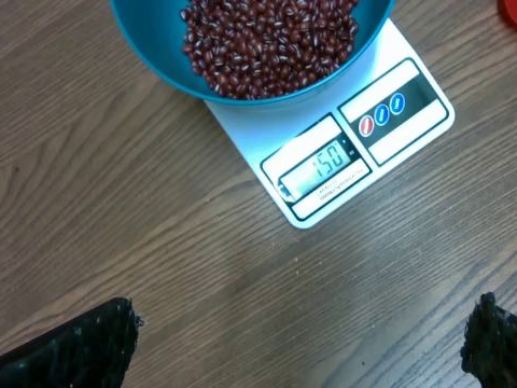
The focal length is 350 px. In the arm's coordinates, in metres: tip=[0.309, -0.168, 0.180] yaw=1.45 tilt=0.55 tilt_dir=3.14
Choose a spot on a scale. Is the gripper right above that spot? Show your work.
Scale: at (393, 65)
Where the gripper would land: (322, 257)
Gap right in the picture ≈ 0.054 m
Gap up in the picture ≈ 0.147 m
Picture right, in the arm's axes = (cos(yaw), sin(yaw)) = (cos(1.45), sin(1.45)) = (0.121, 0.993)
Picture up, in the arm's axes = (-sin(yaw), cos(yaw)) = (-0.993, 0.121)
Move = gap right × picture right + gap up × picture up = 0.054 × (0.121, 0.993) + 0.147 × (-0.993, 0.121) = (-0.139, 0.071) m
Goal = tip + move = (0.309, -0.168) + (-0.139, 0.071) = (0.170, -0.097) m
Distance to move = √((-0.139)² + 0.071²) = 0.156 m
Lined up (within 0.02 m)? 0.156 ≥ 0.02, so no
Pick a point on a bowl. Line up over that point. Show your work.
Bowl: at (155, 54)
Where the gripper would land: (322, 257)
Gap right in the picture ≈ -0.100 m
Gap up in the picture ≈ 0.128 m
Picture right, in the arm's axes = (cos(yaw), sin(yaw)) = (cos(1.45), sin(1.45)) = (0.121, 0.993)
Picture up, in the arm's axes = (-sin(yaw), cos(yaw)) = (-0.993, 0.121)
Move = gap right × picture right + gap up × picture up = -0.100 × (0.121, 0.993) + 0.128 × (-0.993, 0.121) = (-0.139, -0.084) m
Goal = tip + move = (0.309, -0.168) + (-0.139, -0.084) = (0.170, -0.252) m
Distance to move = √((-0.139)² + (-0.084)²) = 0.162 m
Lined up to begin with (within 0.02 m)? 0.162 ≥ 0.02, so no
